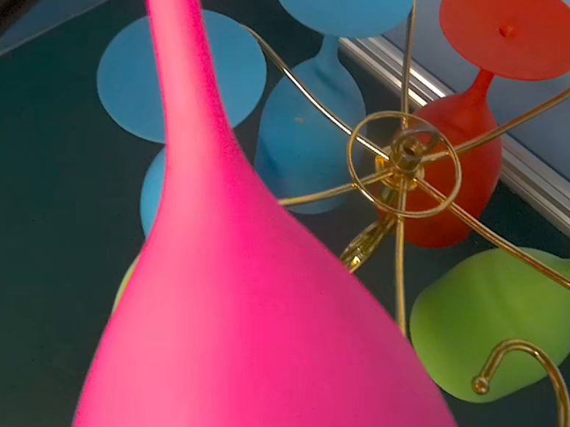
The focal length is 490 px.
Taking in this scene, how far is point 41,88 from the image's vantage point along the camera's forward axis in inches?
25.41

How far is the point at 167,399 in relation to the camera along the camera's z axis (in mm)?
67

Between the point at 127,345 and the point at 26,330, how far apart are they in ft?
1.643

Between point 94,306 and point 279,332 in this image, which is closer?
point 279,332

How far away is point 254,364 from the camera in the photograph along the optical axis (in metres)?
0.068

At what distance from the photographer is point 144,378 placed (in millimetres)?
70

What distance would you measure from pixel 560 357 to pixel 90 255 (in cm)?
45.2

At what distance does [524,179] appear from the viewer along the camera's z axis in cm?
59.1

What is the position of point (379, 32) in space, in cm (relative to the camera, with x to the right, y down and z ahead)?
(4.9, -8.9, 25.8)

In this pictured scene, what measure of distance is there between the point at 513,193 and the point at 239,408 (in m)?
0.649

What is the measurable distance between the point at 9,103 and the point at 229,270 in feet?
2.205

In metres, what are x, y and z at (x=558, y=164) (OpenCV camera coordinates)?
(0.320, -0.055, 0.593)

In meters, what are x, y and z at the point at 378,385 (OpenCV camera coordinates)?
(0.013, 0.023, 0.074)

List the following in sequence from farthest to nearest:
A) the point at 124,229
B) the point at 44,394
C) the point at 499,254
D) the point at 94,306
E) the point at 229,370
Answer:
the point at 124,229
the point at 94,306
the point at 44,394
the point at 499,254
the point at 229,370

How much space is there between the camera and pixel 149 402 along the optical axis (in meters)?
0.068

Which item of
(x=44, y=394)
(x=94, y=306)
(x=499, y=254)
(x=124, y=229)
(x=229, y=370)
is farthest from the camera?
(x=124, y=229)

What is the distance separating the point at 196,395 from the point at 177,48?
52mm

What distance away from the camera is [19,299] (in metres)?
0.516

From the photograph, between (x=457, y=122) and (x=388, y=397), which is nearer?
(x=388, y=397)

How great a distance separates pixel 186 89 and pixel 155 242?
2.4cm

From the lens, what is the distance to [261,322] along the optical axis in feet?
0.233

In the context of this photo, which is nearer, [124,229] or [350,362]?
[350,362]

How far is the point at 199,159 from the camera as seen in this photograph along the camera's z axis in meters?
0.079
